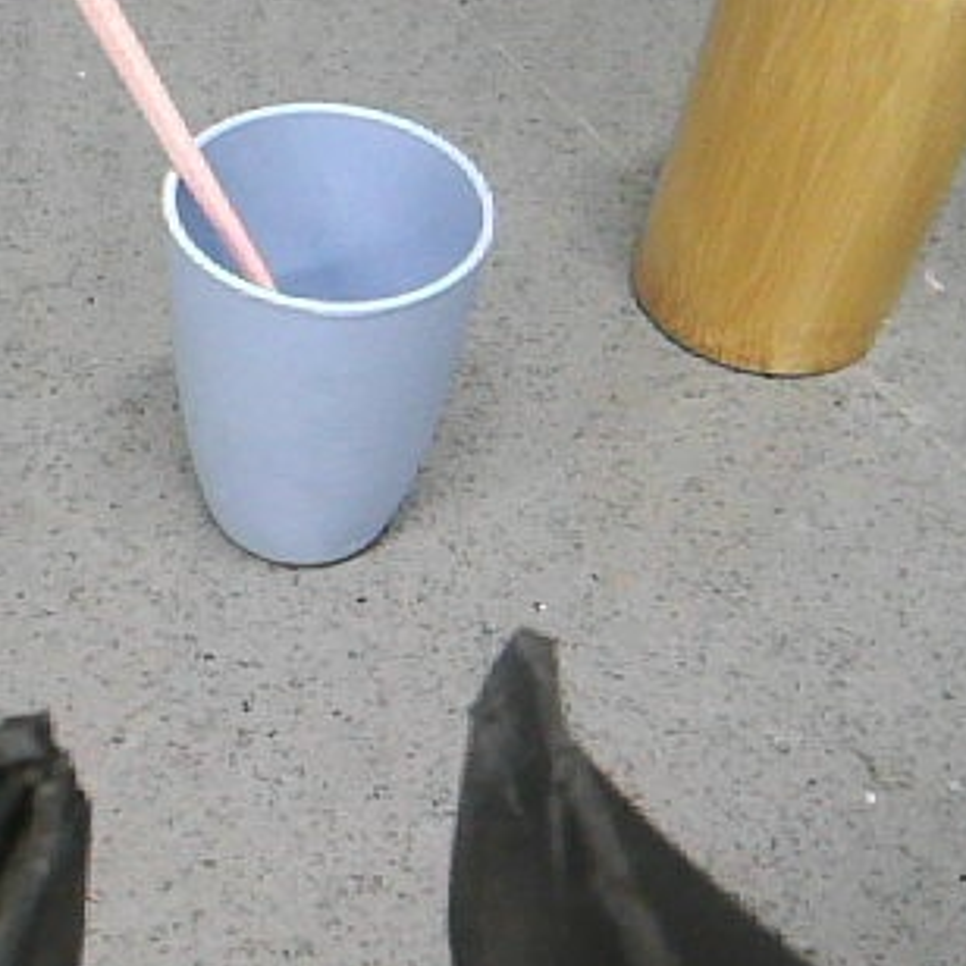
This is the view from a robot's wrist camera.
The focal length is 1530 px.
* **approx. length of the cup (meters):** 0.12
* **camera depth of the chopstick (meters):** 0.33
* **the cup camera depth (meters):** 0.34
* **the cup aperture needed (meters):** 0.07
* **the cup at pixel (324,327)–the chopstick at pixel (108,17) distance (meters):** 0.08
